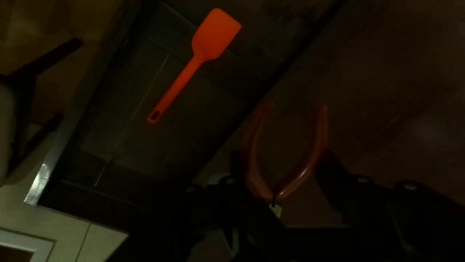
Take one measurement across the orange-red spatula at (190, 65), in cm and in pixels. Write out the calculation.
Real size ≈ 26.1 cm
Endpoints: (149, 122), (228, 15)
Size in the image = √((228 − 149)² + (122 − 15)²) = 133 px
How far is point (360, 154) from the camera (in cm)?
34.6
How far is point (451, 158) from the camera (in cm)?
29.3
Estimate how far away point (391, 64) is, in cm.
32.4
